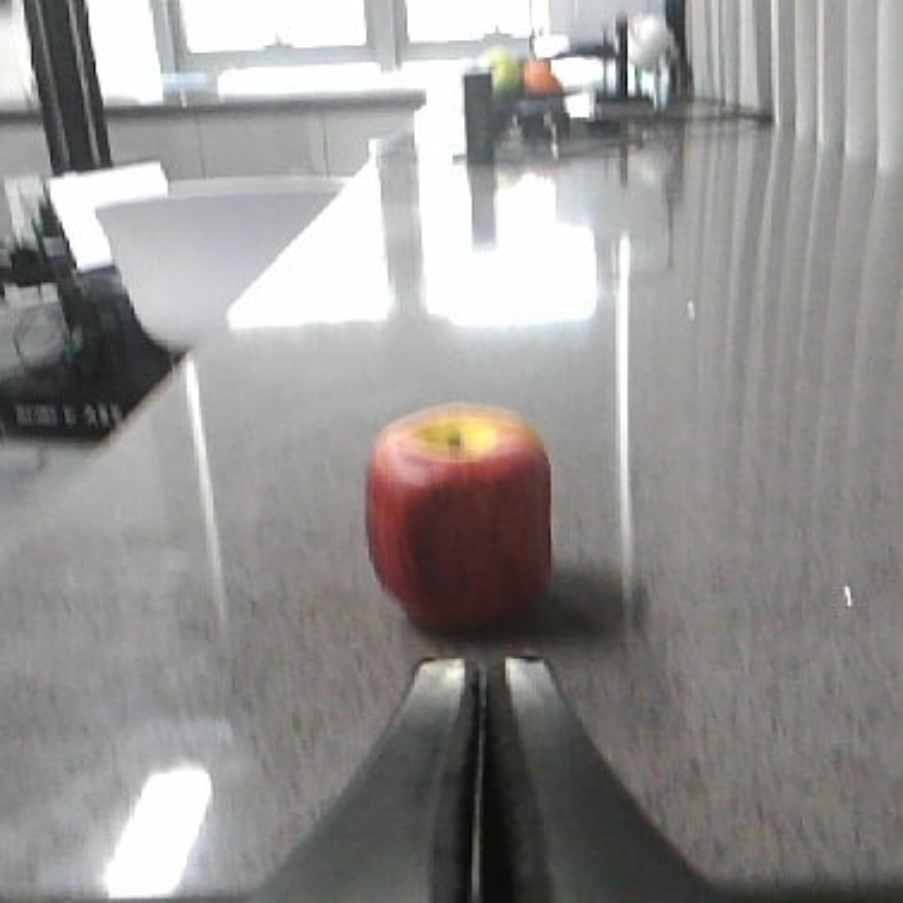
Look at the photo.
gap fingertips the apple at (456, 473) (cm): 28.0
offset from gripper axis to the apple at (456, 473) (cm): left by 0.5 and down by 8.1
